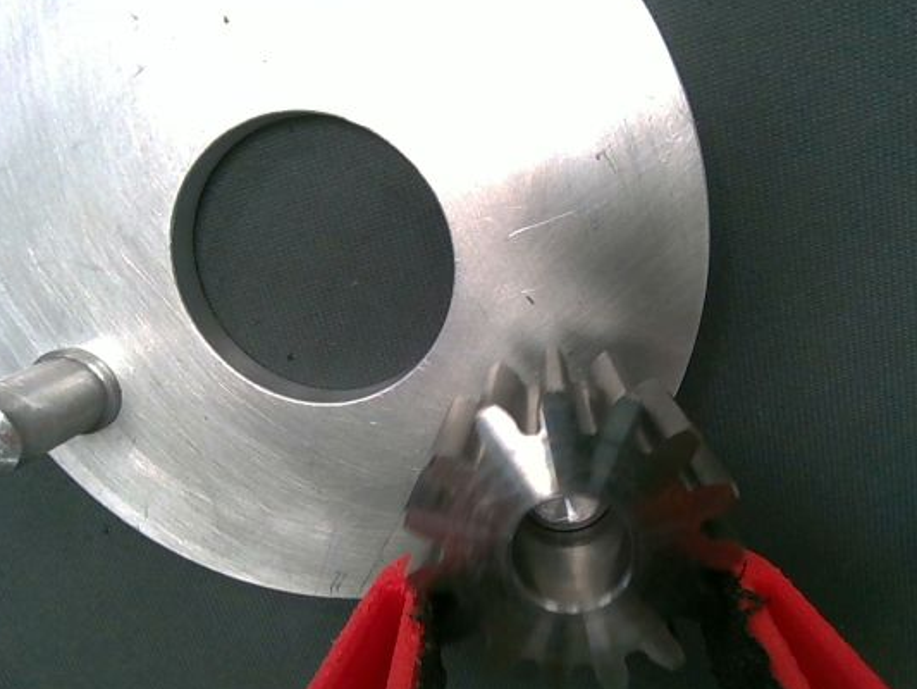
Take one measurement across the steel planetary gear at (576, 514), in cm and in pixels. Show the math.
True size ≈ 4.0 cm
Endpoints: (500, 654), (651, 381)
Size in the image = √((651 - 500)² + (654 - 381)²) = 312 px
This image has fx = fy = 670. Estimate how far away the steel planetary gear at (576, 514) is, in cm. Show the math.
Depth = focal length × true size / size in the image = 670 × 4.0 / 312 = 8.6 cm
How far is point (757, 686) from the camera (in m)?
0.073
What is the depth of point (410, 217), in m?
0.114
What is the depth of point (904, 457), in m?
0.125
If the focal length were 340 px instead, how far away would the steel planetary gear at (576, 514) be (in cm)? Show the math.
Depth = focal length × true size / size in the image = 340 × 4.0 / 312 = 4.4 cm
